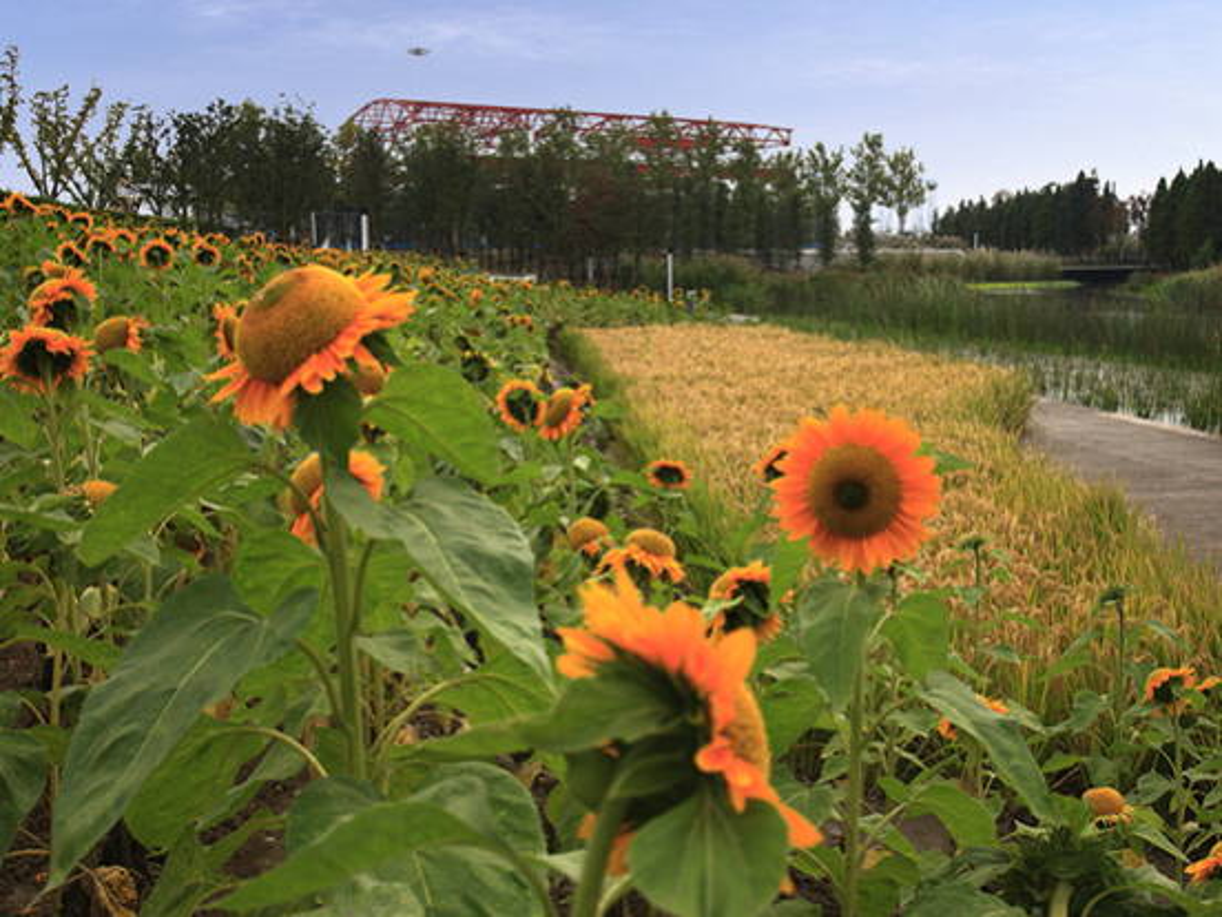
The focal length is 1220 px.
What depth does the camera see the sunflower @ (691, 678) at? 585 millimeters.
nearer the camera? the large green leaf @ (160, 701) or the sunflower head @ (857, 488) The large green leaf.
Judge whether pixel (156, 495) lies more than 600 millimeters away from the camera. Yep.
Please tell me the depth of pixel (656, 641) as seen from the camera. 589 millimeters.
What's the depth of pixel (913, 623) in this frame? 1249 millimeters.
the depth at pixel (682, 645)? 584 millimeters.
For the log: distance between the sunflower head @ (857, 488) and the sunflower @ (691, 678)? 680 millimeters.
